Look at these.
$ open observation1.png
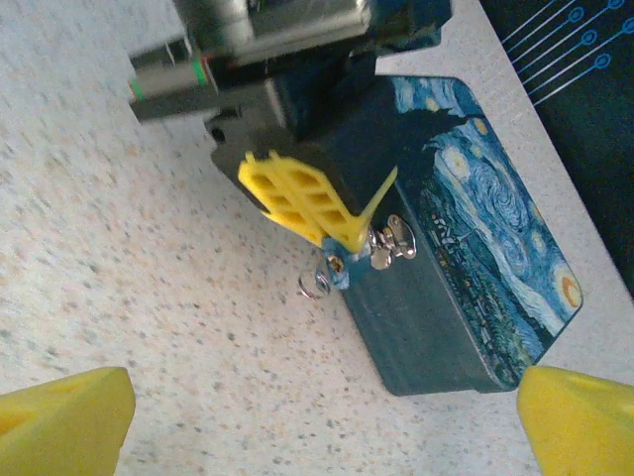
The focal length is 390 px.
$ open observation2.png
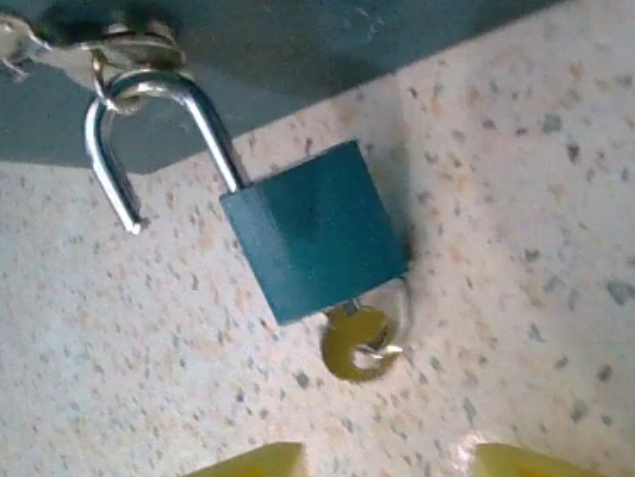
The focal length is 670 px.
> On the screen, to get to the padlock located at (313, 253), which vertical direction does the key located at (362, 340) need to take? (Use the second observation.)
up
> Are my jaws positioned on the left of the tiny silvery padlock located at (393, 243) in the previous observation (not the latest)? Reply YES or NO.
YES.
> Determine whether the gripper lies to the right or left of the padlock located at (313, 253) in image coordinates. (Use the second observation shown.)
right
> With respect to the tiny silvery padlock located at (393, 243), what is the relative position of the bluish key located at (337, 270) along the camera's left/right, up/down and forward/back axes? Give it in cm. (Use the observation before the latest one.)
2.9 to the left / 1.1 down / 2.6 back
